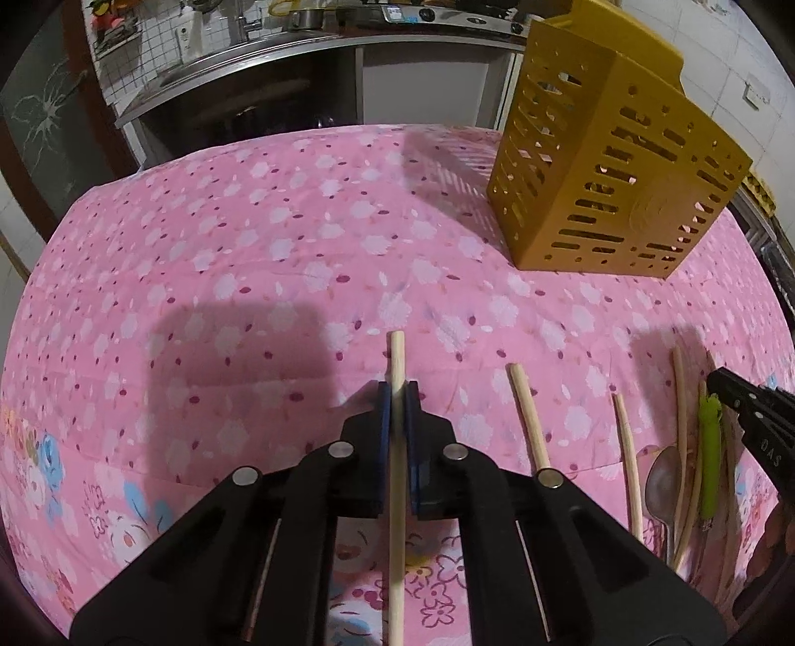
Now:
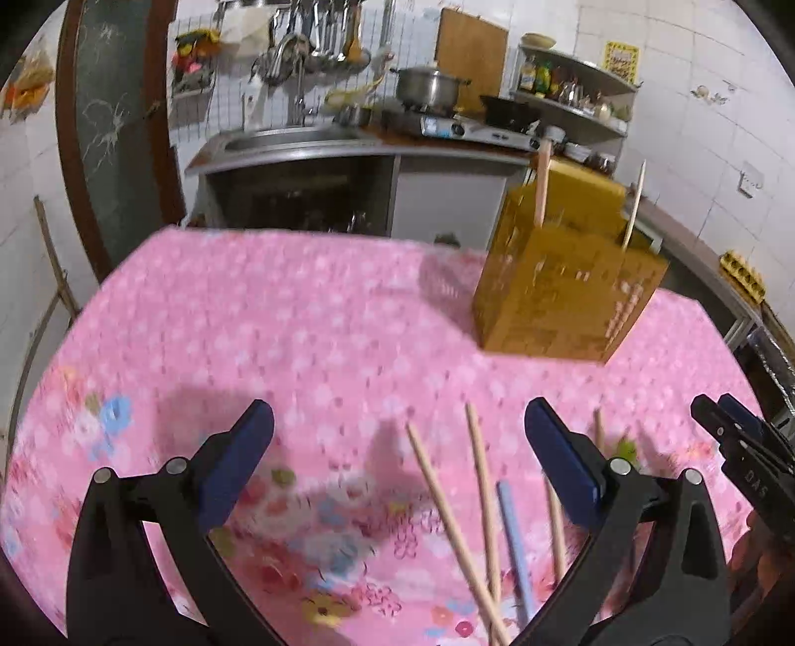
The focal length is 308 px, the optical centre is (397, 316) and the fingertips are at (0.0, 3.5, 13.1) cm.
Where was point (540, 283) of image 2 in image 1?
[612, 161]
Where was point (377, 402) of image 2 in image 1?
[358, 385]
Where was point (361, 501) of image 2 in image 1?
[362, 562]
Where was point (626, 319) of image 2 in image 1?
[704, 220]
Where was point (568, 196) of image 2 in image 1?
[623, 44]
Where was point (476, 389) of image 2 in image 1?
[521, 337]
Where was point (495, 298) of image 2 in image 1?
[535, 185]
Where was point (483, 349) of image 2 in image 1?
[517, 266]
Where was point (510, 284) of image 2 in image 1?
[570, 160]
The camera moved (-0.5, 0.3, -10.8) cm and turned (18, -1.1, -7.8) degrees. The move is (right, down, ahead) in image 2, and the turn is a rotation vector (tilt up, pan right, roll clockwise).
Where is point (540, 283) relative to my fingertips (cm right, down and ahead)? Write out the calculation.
In image 1: (612, 161)
Lens distortion: too large to triangulate
Depth by eye ≈ 21.7 cm
Right of the camera ≈ 11.0 cm
Down from the camera ≈ -2.5 cm
Offset = (right, down, depth) − fingertips = (11.0, -2.5, 21.7) − (0.0, 3.5, 13.1) = (11.0, -6.0, 8.6) cm
If I closed now, would that point be between the fingertips? no
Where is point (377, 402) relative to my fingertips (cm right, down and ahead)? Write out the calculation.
In image 1: (358, 385)
Lens distortion: small
With the camera's turn undone = (358, 385) rotated by (-18, 1.1, 7.8) degrees = (342, 491)
Disparity in y = 491 − 402 = 89 px
Pixels from centre = 491 − 316 = 175 px
Depth = (focal length × move down − pixels from centre × move ahead) / disparity = (308 × 0.3 − 175 × (-10.8)) / 89 = (92.4 − (-1890)) / 89 = 1982.4 / 89 = 22.3 cm
Right of the camera ≈ -1.5 cm
Down from the camera ≈ 6.4 cm
Offset = (right, down, depth) − fingertips = (-1.5, 6.4, 22.3) − (0.0, 3.5, 13.1) = (-1.5, 2.9, 9.2) cm
If I closed now, would that point be between the fingertips? no
